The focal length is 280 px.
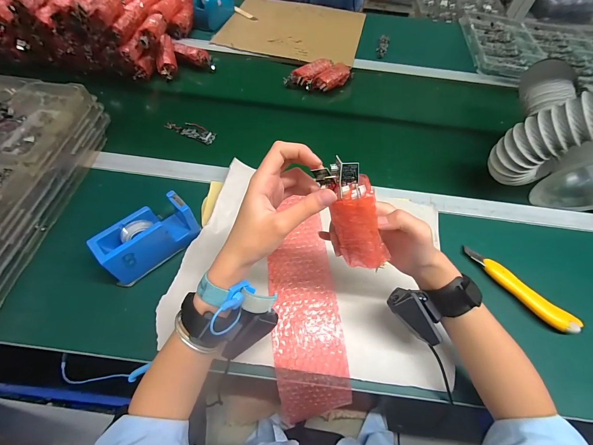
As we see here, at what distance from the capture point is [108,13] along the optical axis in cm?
59.9

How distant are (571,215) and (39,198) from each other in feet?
3.065

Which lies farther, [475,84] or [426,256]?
[475,84]

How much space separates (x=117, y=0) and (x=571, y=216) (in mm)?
1054

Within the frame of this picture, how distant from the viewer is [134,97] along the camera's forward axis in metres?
0.760

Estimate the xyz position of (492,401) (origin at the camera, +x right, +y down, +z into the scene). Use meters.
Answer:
(0.215, 0.196, 0.312)

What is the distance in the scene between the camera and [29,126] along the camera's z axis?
48.5 cm

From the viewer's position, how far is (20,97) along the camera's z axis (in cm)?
49.5

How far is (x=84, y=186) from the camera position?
0.496 meters

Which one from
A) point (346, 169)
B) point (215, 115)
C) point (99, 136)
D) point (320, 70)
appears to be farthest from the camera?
point (215, 115)

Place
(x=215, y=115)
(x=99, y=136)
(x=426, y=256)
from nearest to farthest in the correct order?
1. (x=426, y=256)
2. (x=99, y=136)
3. (x=215, y=115)

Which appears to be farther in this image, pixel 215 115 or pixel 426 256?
pixel 215 115

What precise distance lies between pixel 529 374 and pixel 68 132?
736 mm

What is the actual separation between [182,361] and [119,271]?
0.525 feet

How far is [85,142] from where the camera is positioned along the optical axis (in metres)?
0.516

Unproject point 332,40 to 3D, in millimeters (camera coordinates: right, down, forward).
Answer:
(99, -504, 788)

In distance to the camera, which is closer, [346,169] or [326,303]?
[346,169]

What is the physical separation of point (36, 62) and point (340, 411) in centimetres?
104.7

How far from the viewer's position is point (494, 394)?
0.309 metres

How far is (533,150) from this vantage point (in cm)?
41.1

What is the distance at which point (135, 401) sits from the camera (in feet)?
0.952

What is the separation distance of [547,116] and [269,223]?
0.429m

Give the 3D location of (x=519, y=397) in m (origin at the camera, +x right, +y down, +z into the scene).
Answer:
(0.234, 0.183, 0.297)
